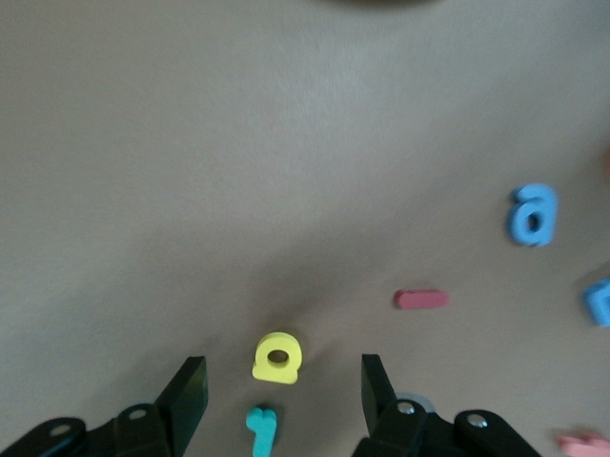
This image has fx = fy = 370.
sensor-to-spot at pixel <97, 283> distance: 18.6 centimeters
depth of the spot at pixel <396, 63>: 19.8 centimeters
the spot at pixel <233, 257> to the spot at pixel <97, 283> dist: 6.9 centimeters
